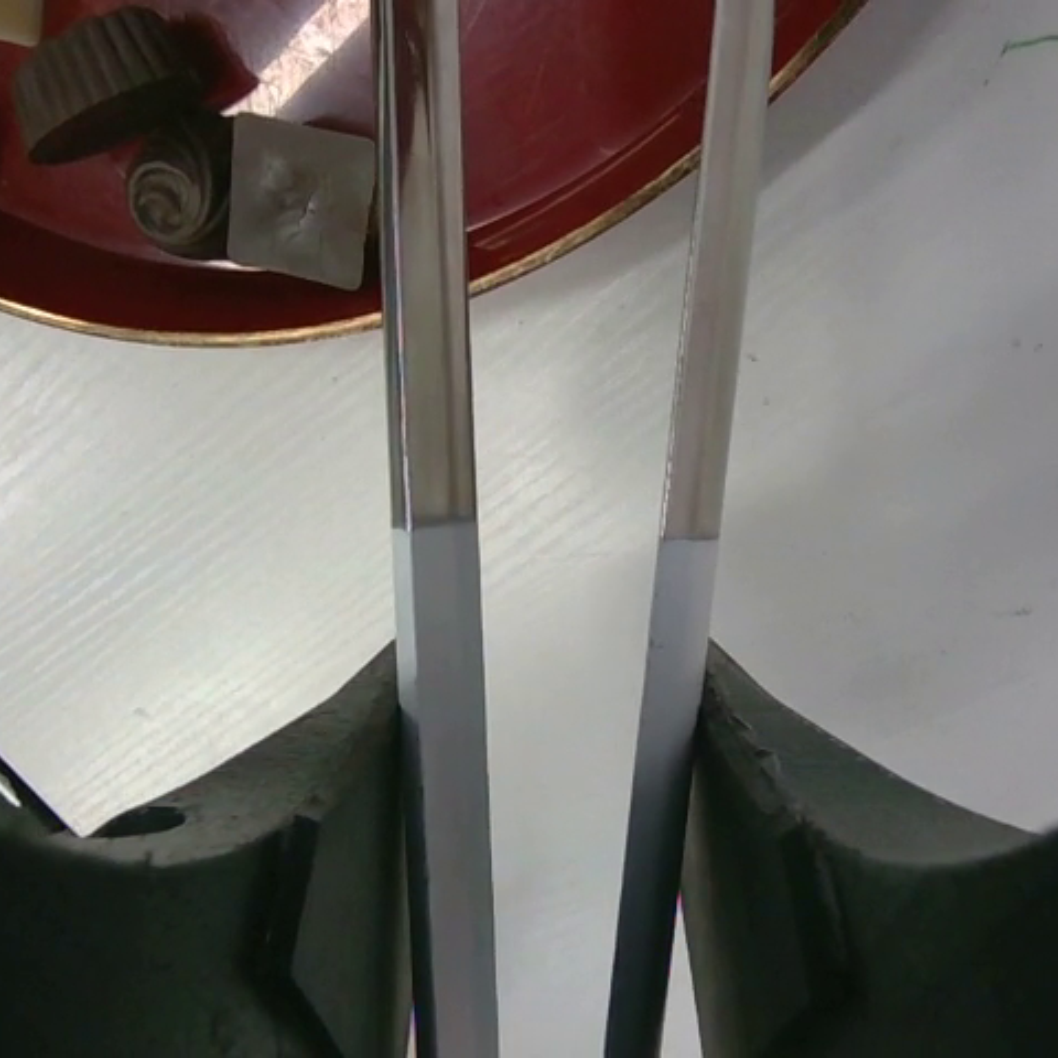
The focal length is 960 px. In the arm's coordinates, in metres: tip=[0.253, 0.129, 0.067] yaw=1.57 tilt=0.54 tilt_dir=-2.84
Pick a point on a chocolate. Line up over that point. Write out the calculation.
Chocolate: pixel (109, 82)
Spot straight below the gripper: (604, 509)
Gap right in the picture ≈ -0.086 m
Gap up in the picture ≈ 0.082 m
Picture right, in the arm's axes = (cos(yaw), sin(yaw)) = (cos(1.57), sin(1.57)) = (0.001, 1.000)
Picture up, in the arm's axes = (-sin(yaw), cos(yaw)) = (-1.000, 0.001)
Move = gap right × picture right + gap up × picture up = -0.086 × (0.001, 1.000) + 0.082 × (-1.000, 0.001) = (-0.082, -0.086) m
New position = tip + move = (0.253, 0.129) + (-0.082, -0.086) = (0.171, 0.043) m
Distance to move = √((-0.082)² + (-0.086)²) = 0.119 m
Lined up already (within 0.02 m)? 0.119 ≥ 0.02, so no
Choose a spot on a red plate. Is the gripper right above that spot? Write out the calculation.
Red plate: pixel (583, 67)
Spot straight below the gripper: (604, 509)
Gap right in the picture ≈ -0.005 m
Gap up in the picture ≈ 0.085 m
Picture right, in the arm's axes = (cos(yaw), sin(yaw)) = (cos(1.57), sin(1.57)) = (0.001, 1.000)
Picture up, in the arm's axes = (-sin(yaw), cos(yaw)) = (-1.000, 0.001)
Move = gap right × picture right + gap up × picture up = -0.005 × (0.001, 1.000) + 0.085 × (-1.000, 0.001) = (-0.085, -0.005) m
New position = tip + move = (0.253, 0.129) + (-0.085, -0.005) = (0.168, 0.124) m
Distance to move = √((-0.085)² + (-0.005)²) = 0.085 m
Lined up (within 0.02 m)? 0.085 ≥ 0.02, so no
